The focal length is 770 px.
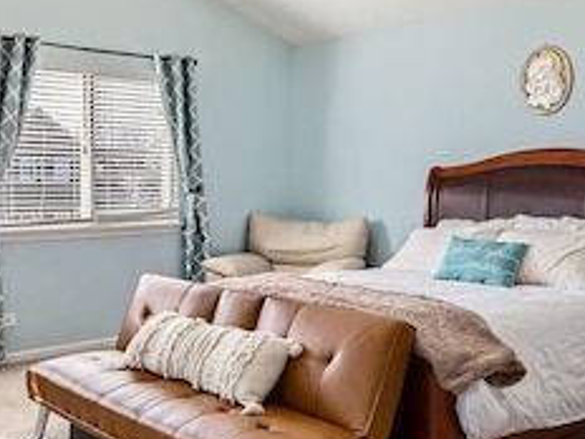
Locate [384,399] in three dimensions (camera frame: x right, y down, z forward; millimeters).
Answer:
(310, 626, 2756)

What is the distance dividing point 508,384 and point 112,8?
398 centimetres

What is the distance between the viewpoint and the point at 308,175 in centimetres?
676

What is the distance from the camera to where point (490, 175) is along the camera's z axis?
5.36 metres

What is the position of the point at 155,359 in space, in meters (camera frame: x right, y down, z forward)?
(-0.59, 0.59, 3.24)

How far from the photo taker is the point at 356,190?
6400 mm

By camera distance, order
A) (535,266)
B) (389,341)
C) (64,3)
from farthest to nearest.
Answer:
(64,3) > (535,266) > (389,341)

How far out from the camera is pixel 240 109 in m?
6.49

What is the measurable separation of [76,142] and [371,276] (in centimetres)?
243

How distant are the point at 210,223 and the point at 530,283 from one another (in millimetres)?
2776

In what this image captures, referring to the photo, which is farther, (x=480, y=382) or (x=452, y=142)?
(x=452, y=142)

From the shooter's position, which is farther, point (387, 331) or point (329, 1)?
point (329, 1)

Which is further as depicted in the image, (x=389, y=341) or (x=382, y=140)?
(x=382, y=140)

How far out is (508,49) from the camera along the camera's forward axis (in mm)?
5436

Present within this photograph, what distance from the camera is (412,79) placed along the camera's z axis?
5985 millimetres

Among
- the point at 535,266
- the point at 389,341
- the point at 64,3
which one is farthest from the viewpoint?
the point at 64,3

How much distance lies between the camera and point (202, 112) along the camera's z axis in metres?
6.22

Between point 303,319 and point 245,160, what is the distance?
3.59 m

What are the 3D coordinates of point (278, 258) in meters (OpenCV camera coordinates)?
(-0.13, 0.31, 6.30)

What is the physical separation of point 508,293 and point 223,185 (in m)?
2.98

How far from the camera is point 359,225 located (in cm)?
611

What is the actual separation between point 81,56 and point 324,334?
3.41 m

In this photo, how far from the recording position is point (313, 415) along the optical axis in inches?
113
